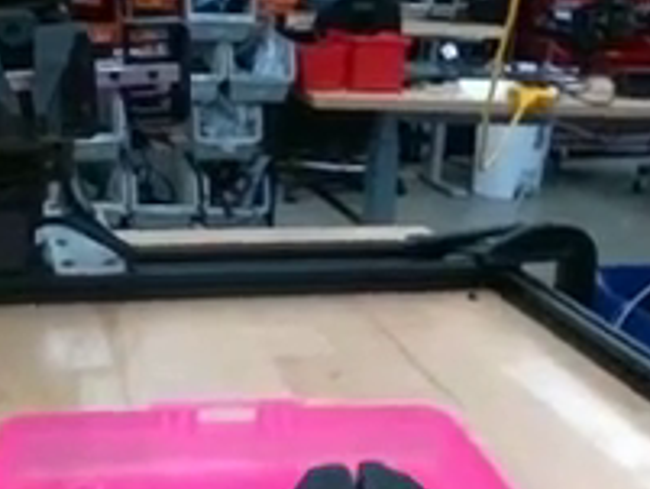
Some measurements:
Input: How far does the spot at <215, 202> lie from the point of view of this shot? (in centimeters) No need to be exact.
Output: about 228 centimeters
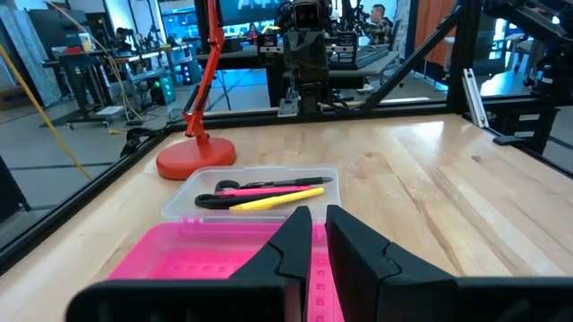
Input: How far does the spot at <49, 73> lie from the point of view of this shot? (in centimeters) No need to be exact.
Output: about 416 centimeters
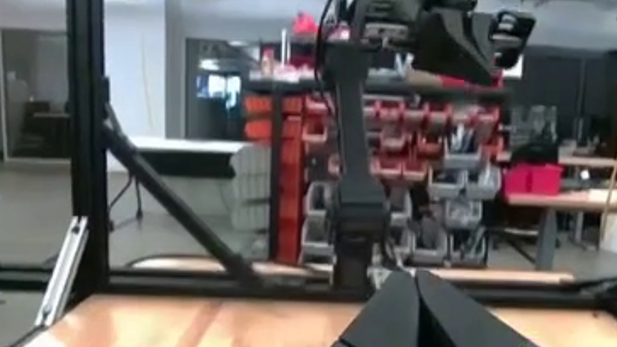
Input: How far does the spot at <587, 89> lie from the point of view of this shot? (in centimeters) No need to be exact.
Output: about 393 centimeters
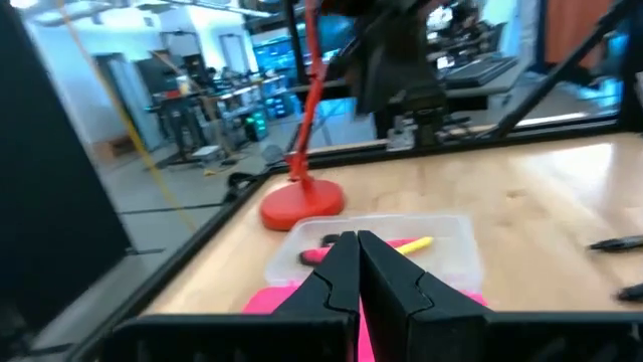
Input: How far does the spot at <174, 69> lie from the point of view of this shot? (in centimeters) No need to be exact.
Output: about 424 centimeters
